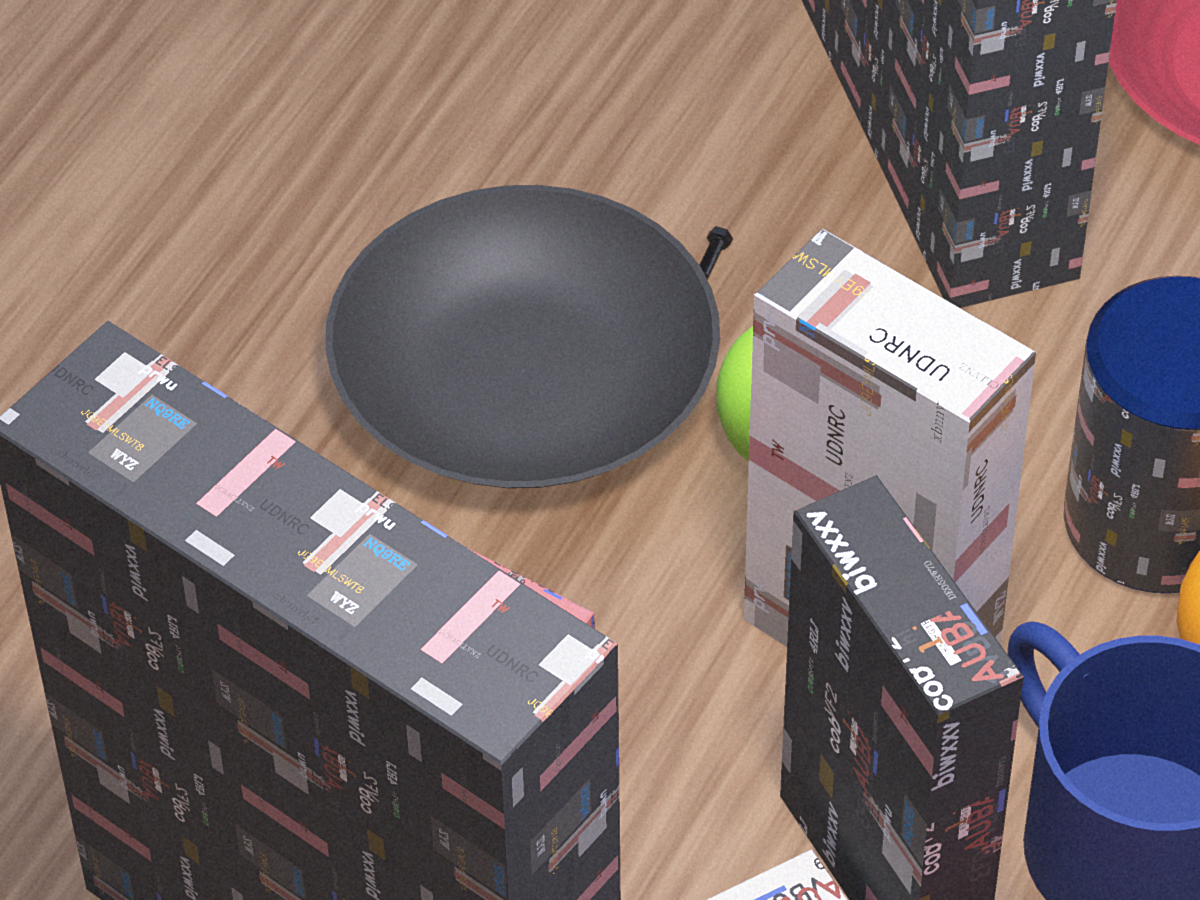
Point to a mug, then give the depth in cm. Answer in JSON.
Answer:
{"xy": [1116, 759], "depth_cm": 146.2}

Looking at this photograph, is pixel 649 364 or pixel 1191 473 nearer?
pixel 1191 473

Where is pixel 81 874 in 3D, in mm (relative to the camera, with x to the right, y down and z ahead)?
(-191, 156, 1440)

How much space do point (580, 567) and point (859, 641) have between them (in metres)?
0.236

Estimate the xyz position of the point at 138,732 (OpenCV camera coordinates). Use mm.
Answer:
(-154, 94, 1304)

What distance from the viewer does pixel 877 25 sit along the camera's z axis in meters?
1.605

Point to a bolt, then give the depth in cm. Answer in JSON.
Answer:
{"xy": [714, 248], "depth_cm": 161.7}

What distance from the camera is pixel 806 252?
4.485 feet

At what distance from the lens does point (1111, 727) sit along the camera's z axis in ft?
4.748

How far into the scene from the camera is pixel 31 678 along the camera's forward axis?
1495 mm

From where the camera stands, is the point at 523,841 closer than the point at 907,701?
Yes

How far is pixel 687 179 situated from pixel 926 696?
432 millimetres

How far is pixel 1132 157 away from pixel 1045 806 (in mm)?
370

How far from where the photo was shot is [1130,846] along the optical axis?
136.7 centimetres

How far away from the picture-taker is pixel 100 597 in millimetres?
1251

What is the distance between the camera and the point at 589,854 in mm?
1237

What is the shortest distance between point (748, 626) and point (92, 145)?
37.3 cm

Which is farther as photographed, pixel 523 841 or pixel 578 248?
pixel 578 248

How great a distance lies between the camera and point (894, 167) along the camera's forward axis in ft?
5.353
